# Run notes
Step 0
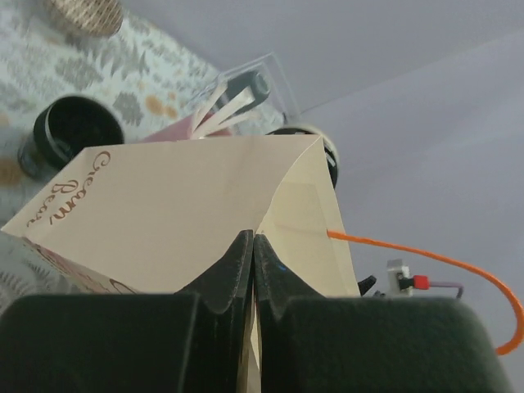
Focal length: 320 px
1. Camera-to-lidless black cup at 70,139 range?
From the lens, the lidless black cup at 70,139 is about 16.2 inches away.
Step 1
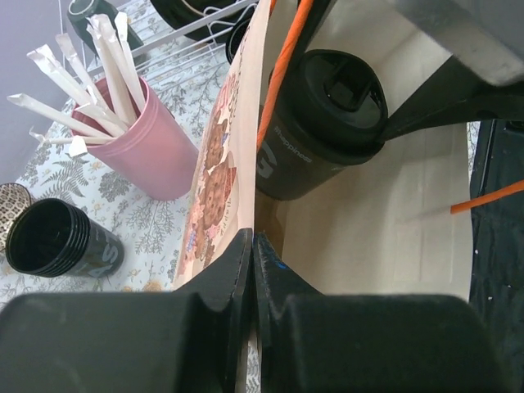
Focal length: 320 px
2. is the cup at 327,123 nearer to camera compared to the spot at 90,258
Yes
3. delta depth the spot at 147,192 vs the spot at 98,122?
The extra depth of the spot at 147,192 over the spot at 98,122 is 3.0 inches.
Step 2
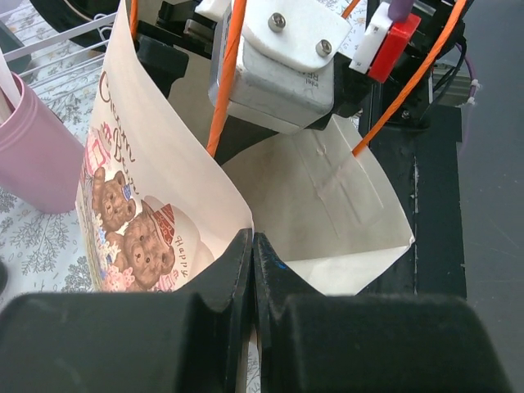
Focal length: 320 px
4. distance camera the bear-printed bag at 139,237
Relative to the camera, the bear-printed bag at 139,237 sits at a depth of 7.4 inches.
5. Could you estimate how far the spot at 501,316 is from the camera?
Seen from the camera, the spot at 501,316 lies at a depth of 13.7 inches.
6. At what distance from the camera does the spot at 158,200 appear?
From where the picture was taken, the spot at 158,200 is about 6.7 inches away.
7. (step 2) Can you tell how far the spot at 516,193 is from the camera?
The spot at 516,193 lies at roughly 16.2 inches from the camera.
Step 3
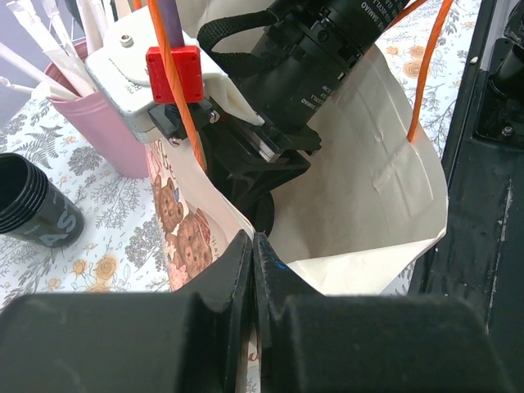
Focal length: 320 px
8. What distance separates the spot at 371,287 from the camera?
The picture puts the spot at 371,287 at a depth of 5.3 inches.
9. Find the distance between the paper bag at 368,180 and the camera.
The estimated depth of the paper bag at 368,180 from the camera is 8.5 inches.
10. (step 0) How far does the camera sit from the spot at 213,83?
From where the picture was taken, the spot at 213,83 is about 30.6 inches away.
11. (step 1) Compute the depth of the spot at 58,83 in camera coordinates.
The depth of the spot at 58,83 is 14.3 inches.
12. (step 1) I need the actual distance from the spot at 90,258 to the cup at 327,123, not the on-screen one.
The real-world distance between the spot at 90,258 and the cup at 327,123 is approximately 13.1 inches.
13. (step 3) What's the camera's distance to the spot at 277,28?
The distance between the camera and the spot at 277,28 comes out to 7.1 inches.
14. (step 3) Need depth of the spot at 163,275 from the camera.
The picture puts the spot at 163,275 at a depth of 15.6 inches.
